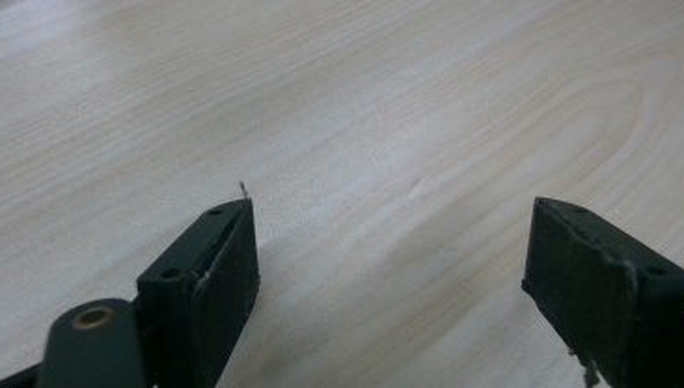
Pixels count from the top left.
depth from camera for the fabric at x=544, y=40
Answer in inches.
Fabric not visible.
Quick one: depth of the spot at pixel x=610, y=232? Answer in inches.
Around 2.9 inches.
Is the bare table at x=384, y=83 less than 9 inches away from where the picture was taken? (Y/N)
Y.
